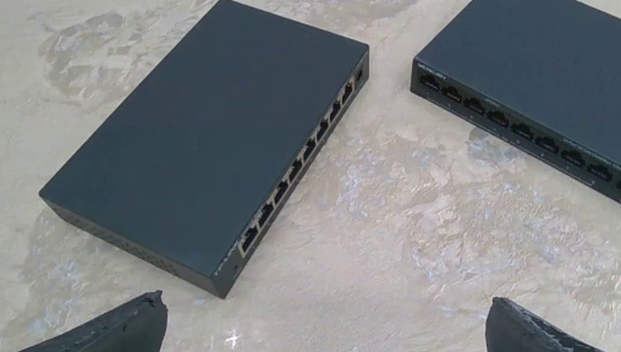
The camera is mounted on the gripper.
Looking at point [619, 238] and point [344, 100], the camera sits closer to point [619, 238].
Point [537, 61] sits 28.1 cm from the camera.
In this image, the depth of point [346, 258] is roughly 25.1 cm.
